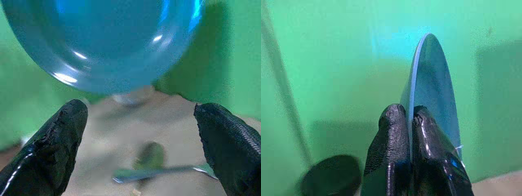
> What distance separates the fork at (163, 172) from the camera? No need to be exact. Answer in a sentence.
Measured from the camera, the fork at (163, 172) is 24 centimeters away.
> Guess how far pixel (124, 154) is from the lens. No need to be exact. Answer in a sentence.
Measured from the camera, pixel (124, 154) is 29 centimeters away.
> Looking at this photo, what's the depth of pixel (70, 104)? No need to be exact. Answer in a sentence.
The depth of pixel (70, 104) is 9 centimeters.
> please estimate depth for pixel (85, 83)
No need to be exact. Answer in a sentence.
The z-distance from the camera to pixel (85, 83) is 24 centimeters.
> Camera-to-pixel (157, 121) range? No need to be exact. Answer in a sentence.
In camera coordinates, pixel (157, 121) has a depth of 35 centimeters.
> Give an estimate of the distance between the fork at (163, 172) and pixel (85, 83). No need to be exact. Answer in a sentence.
The Euclidean distance from the fork at (163, 172) to pixel (85, 83) measures 17 centimeters.
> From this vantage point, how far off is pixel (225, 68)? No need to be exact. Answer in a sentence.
The z-distance from the camera to pixel (225, 68) is 27 centimeters.
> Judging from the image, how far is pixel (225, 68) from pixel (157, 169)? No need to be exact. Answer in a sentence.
Pixel (157, 169) lies at a distance from pixel (225, 68) of about 19 centimeters.
